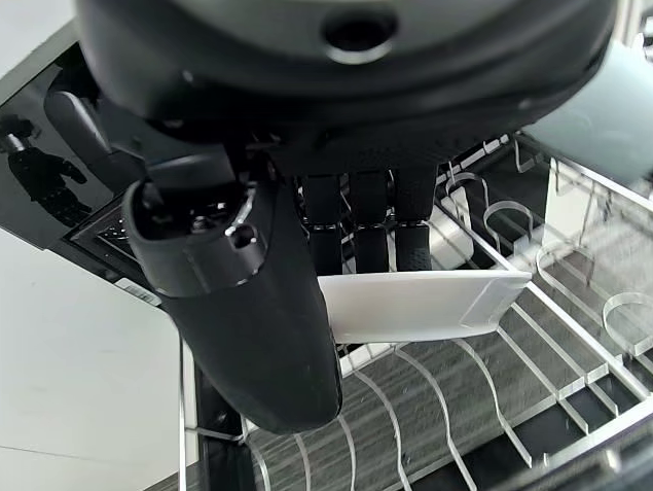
Let me know the depth of point 373,230. Use mm. No need to be exact.
Answer: Approximately 144 mm
Can you tell how far point 160,402 is from the camera (mm)? No need to be exact.
Answer: Approximately 480 mm
Nearer to camera: point 287,404, or point 23,34?
Answer: Point 287,404
